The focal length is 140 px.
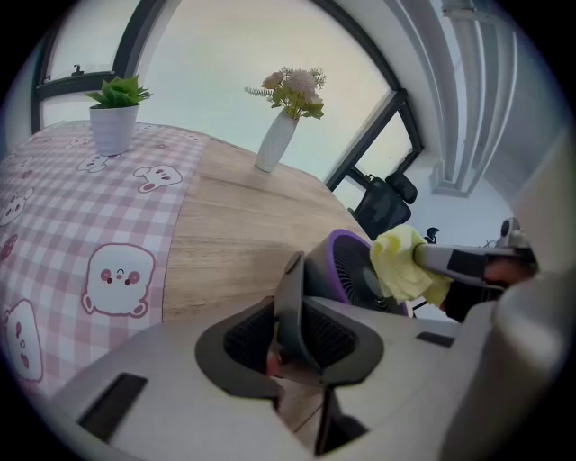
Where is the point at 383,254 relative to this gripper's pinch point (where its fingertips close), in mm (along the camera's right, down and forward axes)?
(108, -25, 31)

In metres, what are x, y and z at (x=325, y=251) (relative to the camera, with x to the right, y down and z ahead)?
(0.039, 0.021, 0.133)

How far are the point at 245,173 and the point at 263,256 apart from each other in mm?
247

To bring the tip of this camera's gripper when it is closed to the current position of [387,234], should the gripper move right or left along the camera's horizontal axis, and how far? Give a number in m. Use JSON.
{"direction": "right", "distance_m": 0.111}

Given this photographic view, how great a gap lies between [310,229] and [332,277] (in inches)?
7.77

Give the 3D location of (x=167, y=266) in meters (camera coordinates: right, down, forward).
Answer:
(-0.123, 0.037, 0.112)

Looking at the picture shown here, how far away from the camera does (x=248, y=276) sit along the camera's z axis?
157 mm

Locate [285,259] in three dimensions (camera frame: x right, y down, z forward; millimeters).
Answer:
(-1, 45, 206)

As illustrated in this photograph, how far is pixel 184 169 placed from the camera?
22.0 cm

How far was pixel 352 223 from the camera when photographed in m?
0.51

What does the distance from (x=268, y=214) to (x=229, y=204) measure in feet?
0.25

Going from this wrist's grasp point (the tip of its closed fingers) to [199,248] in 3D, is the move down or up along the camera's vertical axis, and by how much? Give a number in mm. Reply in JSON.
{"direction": "up", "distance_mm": 32}

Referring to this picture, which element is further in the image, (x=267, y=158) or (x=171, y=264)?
(x=267, y=158)

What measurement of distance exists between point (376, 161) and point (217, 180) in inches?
63.51

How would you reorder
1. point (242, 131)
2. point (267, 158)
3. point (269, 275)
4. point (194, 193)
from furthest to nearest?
1. point (242, 131)
2. point (267, 158)
3. point (194, 193)
4. point (269, 275)

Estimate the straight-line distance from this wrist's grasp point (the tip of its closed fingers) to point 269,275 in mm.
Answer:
70

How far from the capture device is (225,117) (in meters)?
0.64

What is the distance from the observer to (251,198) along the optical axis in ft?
0.89

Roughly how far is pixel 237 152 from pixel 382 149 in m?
1.48

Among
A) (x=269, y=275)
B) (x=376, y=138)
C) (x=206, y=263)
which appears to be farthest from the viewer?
(x=376, y=138)

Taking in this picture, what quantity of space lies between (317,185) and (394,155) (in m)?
1.42

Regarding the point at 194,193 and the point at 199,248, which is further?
the point at 194,193

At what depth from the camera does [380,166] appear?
1.28 metres

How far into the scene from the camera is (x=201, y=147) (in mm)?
316

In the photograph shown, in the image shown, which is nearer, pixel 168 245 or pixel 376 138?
pixel 168 245

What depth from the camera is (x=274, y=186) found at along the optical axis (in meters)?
0.36

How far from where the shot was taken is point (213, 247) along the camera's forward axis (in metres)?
0.16
